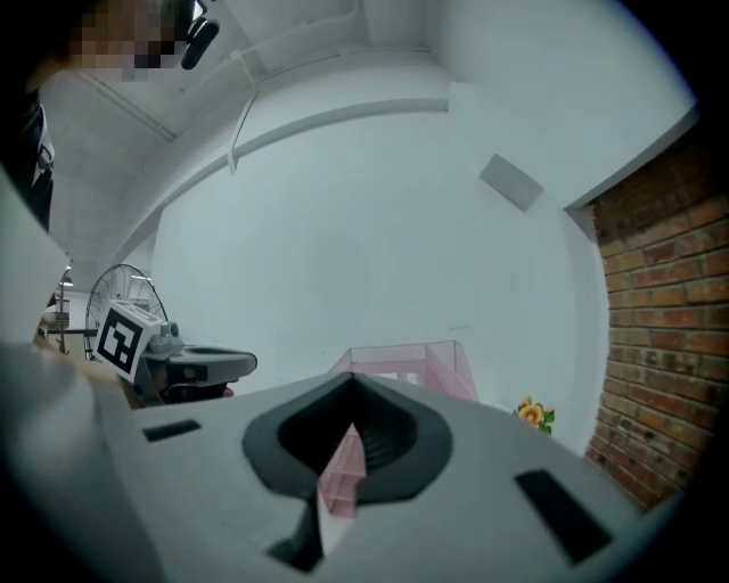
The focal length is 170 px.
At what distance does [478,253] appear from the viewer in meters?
0.513

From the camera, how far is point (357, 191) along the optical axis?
0.600 m

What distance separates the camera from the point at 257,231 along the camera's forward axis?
2.148 feet

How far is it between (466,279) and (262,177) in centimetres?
99.8

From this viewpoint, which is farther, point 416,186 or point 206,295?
point 206,295

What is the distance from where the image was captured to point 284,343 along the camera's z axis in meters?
0.595

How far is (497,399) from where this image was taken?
0.452 meters

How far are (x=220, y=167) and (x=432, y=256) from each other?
4.382ft

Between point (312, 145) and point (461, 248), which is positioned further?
point (312, 145)

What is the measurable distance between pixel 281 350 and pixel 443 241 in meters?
0.697

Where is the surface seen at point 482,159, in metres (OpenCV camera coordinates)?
(0.506, -0.552, 0.531)

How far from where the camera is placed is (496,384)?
461 millimetres

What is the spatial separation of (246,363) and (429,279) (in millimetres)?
522

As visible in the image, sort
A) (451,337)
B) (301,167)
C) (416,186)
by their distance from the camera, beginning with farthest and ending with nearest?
(301,167) > (416,186) > (451,337)

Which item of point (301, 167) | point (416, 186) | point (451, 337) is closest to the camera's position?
point (451, 337)

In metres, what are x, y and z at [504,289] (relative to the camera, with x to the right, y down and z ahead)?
(0.483, -0.003, 0.488)

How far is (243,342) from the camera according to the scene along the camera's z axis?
62.5 cm

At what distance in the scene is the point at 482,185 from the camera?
527mm

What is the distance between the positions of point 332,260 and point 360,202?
242 mm

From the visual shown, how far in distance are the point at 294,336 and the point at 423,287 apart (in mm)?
480

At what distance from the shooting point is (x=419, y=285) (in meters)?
0.538

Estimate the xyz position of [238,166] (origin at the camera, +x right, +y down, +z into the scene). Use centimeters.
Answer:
(-70.7, -71.0, 72.8)

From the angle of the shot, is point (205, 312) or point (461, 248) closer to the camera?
point (461, 248)
